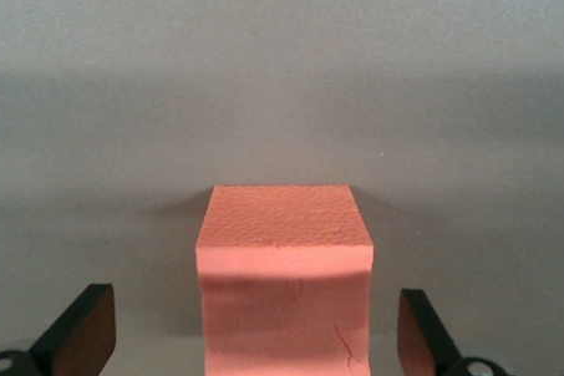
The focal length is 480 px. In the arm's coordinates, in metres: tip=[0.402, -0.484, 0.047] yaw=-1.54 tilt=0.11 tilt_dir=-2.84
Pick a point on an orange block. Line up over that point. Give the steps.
Orange block: at (282, 252)
Where the gripper would land: (257, 316)
Offset right in the picture ~ 0.009 m
Offset up in the picture ~ 0.028 m
Picture right, in the arm's axes = (cos(yaw), sin(yaw)) = (cos(-1.54), sin(-1.54)) = (0.031, -1.000)
Picture up, in the arm's axes = (-sin(yaw), cos(yaw)) = (1.000, 0.031)
Move = offset right * picture right + offset up * picture up = 0.009 * (0.031, -1.000) + 0.028 * (1.000, 0.031) = (0.028, -0.008) m
Goal = tip + move = (0.402, -0.484) + (0.028, -0.008) = (0.430, -0.492) m
Distance to move = sqrt(0.028**2 + (-0.008)**2) = 0.029 m
Lined up already (within 0.02 m)? 0.029 >= 0.02, so no
